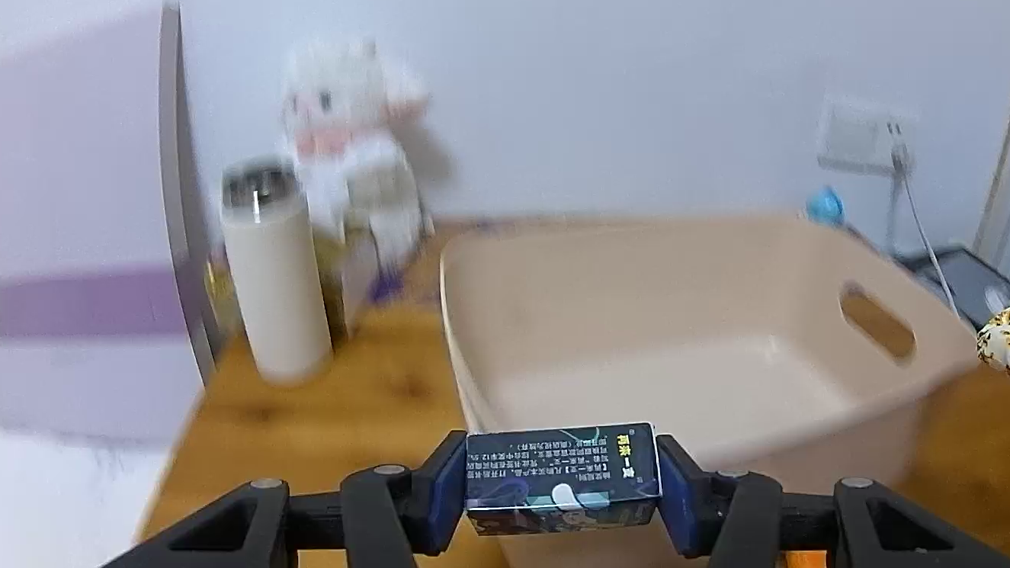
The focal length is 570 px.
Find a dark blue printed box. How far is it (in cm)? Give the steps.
Pixel: (561, 477)
Opposite edges: (558, 429), (565, 531)
Size in pixels = √((565 − 558)² + (531 − 429)²) = 102 px
True size ≈ 2.6 cm
Depth = focal length × true size / size in pixels = 570 × 2.6 / 102 = 14.5 cm
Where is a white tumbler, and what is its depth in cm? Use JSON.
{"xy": [277, 277], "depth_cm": 35.3}
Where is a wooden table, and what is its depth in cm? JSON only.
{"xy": [319, 415], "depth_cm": 37.0}
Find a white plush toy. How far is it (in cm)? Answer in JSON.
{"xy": [350, 148], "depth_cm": 48.4}
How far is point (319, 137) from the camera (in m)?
0.478
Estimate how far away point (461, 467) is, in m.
0.132
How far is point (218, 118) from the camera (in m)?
0.547
